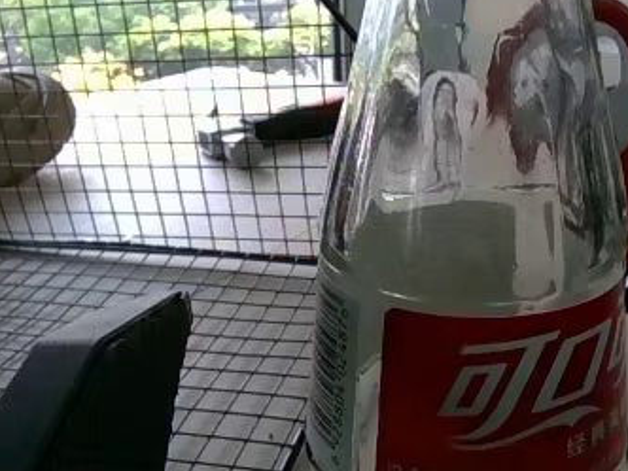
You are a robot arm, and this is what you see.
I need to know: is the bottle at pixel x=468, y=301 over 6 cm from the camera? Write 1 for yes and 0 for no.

1

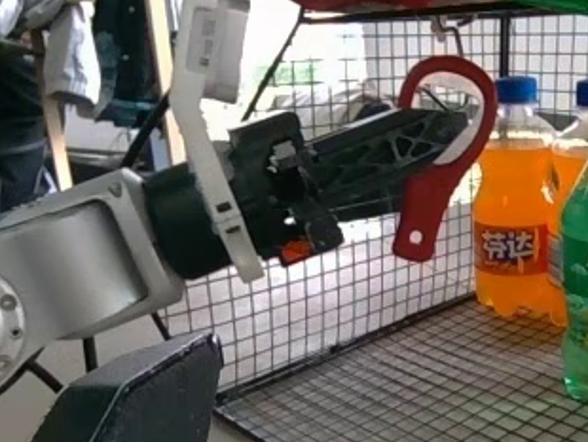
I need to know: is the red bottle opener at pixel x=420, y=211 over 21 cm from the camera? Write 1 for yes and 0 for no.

1

